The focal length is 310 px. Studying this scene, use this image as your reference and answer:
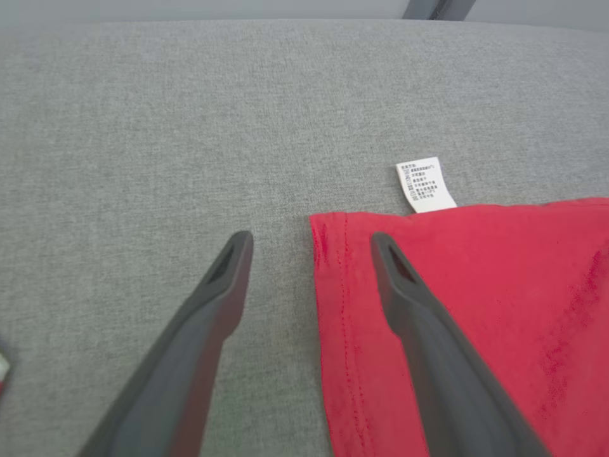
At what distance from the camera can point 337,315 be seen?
0.468 feet

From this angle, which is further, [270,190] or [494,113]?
[494,113]

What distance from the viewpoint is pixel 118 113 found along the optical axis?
0.580 feet

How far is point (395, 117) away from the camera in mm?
184

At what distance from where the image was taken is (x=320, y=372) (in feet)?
0.454

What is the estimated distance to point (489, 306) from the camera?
149 mm

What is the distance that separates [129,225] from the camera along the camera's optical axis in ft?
0.506

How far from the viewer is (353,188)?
165mm

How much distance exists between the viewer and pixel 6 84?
0.183m

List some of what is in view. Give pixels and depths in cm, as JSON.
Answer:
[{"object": "garment", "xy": [520, 304], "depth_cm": 15.1}]

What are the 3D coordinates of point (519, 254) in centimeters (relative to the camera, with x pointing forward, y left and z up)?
(15.9, -11.4, -1.4)

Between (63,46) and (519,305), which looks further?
(63,46)

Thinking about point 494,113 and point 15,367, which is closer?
point 15,367

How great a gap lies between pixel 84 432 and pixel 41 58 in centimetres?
21.1

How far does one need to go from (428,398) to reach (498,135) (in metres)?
0.178

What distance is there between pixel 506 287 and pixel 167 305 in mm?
164

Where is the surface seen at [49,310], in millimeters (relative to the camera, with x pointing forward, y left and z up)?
(141, 112, -36)

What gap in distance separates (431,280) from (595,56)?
24.5cm
